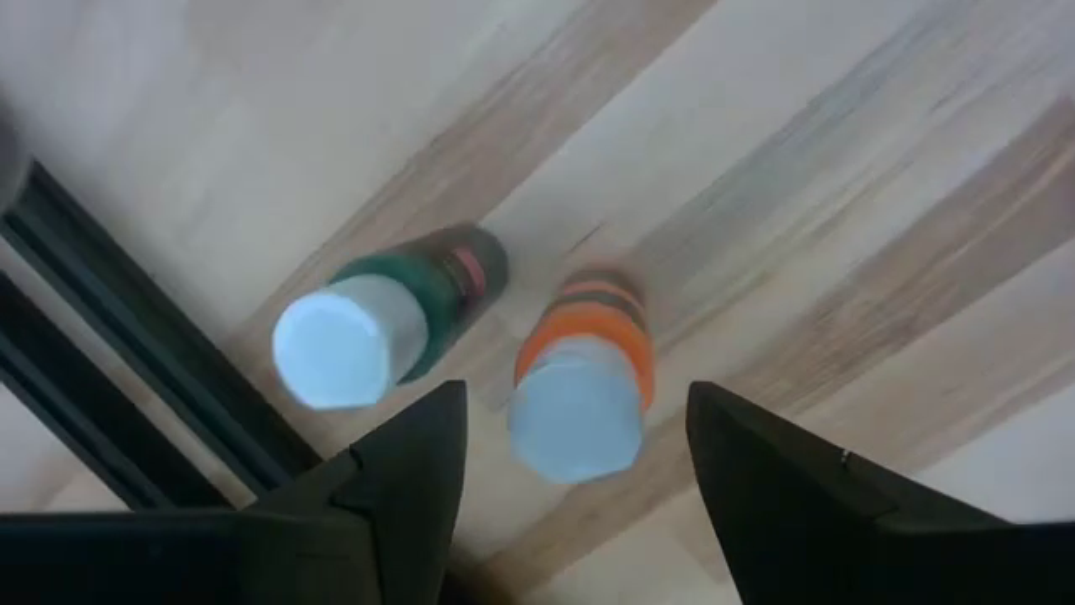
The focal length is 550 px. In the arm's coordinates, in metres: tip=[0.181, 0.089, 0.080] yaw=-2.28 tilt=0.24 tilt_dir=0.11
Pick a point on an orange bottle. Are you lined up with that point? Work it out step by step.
Orange bottle: pixel (582, 378)
Spot straight below the gripper: (591, 402)
Error right in the picture ≈ -0.002 m
Error up in the picture ≈ 0.004 m
Picture right, in the arm's axes = (cos(yaw), sin(yaw)) = (cos(-2.28), sin(-2.28)) = (-0.651, -0.759)
Picture up, in the arm's axes = (-sin(yaw), cos(yaw)) = (0.759, -0.651)
Move = error right × picture right + error up × picture up = -0.002 × (-0.651, -0.759) + 0.004 × (0.759, -0.651) = (0.004, -0.001) m
Goal = tip + move = (0.181, 0.089) + (0.004, -0.001) = (0.185, 0.088) m
Distance to move = √(0.004² + (-0.001)²) = 0.004 m
Lined up (within 0.02 m)? 0.004 < 0.02, so yes
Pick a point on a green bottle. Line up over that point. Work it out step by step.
Green bottle: pixel (383, 316)
Spot straight below the gripper: (591, 402)
Error right in the picture ≈ -0.042 m
Error up in the picture ≈ 0.017 m
Picture right, in the arm's axes = (cos(yaw), sin(yaw)) = (cos(-2.28), sin(-2.28)) = (-0.651, -0.759)
Picture up, in the arm's axes = (-sin(yaw), cos(yaw)) = (0.759, -0.651)
Move = error right × picture right + error up × picture up = -0.042 × (-0.651, -0.759) + 0.017 × (0.759, -0.651) = (0.040, 0.021) m
Goal = tip + move = (0.181, 0.089) + (0.040, 0.021) = (0.221, 0.110) m
Distance to move = √(0.040² + 0.021²) = 0.045 m
Lined up before the move (within 0.02 m)? 0.045 ≥ 0.02, so no
